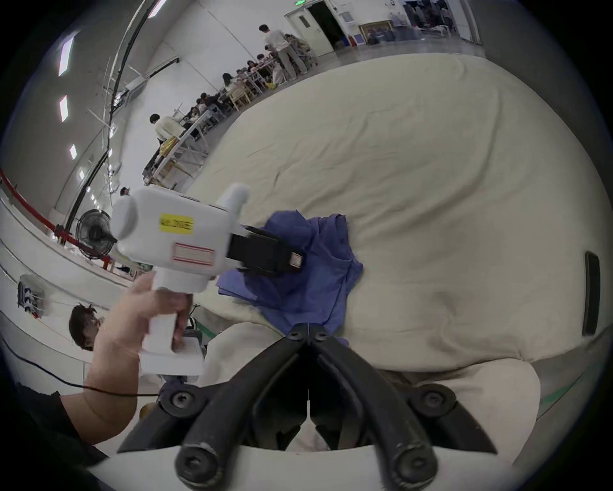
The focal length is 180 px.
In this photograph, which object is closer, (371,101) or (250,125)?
(371,101)

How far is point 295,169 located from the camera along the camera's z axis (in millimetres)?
454

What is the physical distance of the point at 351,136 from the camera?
403 millimetres

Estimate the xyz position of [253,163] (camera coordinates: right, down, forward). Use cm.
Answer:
(-19.3, -29.7, 59.9)

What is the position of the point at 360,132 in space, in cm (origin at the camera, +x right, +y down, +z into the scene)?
(13.9, -29.1, 39.6)

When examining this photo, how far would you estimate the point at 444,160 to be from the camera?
0.257 m

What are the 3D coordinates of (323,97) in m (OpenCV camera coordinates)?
(0.072, -0.634, 0.608)

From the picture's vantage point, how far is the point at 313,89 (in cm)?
72.2

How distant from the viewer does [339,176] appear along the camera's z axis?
36.6 centimetres

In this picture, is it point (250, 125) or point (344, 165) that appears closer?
point (344, 165)

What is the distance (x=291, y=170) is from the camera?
462mm

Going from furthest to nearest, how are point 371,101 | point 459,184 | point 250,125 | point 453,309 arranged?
point 250,125 > point 371,101 > point 459,184 > point 453,309

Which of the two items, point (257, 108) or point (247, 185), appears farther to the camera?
point (257, 108)

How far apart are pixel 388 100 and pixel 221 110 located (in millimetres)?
6016

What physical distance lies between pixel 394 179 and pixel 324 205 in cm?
14.5

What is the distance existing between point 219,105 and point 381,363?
6350 mm

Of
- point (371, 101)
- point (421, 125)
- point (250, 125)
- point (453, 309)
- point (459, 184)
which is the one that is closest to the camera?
point (453, 309)

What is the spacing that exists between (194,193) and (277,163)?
2.037 ft

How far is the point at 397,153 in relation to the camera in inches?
12.44

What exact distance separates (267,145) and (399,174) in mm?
519

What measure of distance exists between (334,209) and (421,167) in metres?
0.191

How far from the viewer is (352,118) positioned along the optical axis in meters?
0.441

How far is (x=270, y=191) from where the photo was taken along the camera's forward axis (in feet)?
1.529
